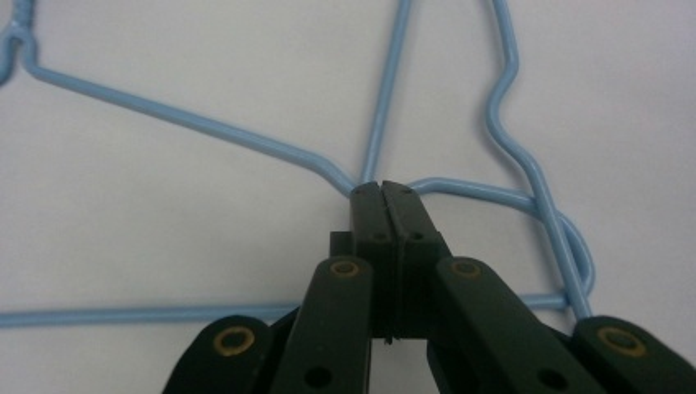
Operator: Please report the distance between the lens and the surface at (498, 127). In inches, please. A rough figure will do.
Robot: 5 in.
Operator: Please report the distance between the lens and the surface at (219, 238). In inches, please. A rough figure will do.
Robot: 5 in.
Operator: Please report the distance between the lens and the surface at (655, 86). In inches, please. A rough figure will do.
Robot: 5 in.
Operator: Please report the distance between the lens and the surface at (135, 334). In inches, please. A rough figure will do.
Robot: 5 in.
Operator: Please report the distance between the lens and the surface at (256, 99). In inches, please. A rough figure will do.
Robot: 5 in.
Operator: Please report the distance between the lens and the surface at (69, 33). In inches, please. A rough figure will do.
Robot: 6 in.
